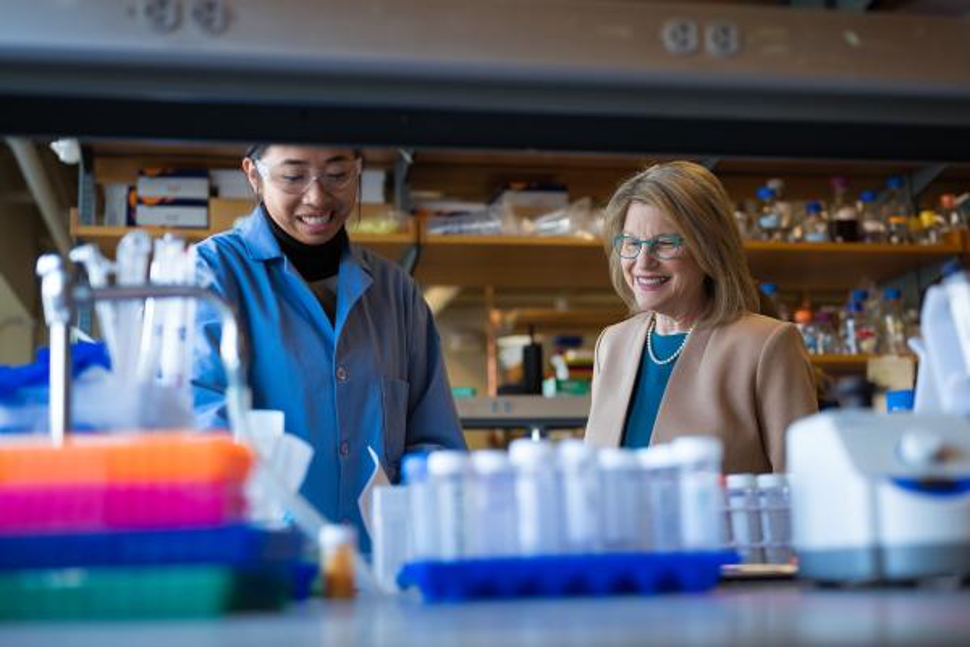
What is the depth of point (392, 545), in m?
1.308
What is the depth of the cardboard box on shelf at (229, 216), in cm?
384.8
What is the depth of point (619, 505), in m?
1.078
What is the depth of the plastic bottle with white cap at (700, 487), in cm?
109.2
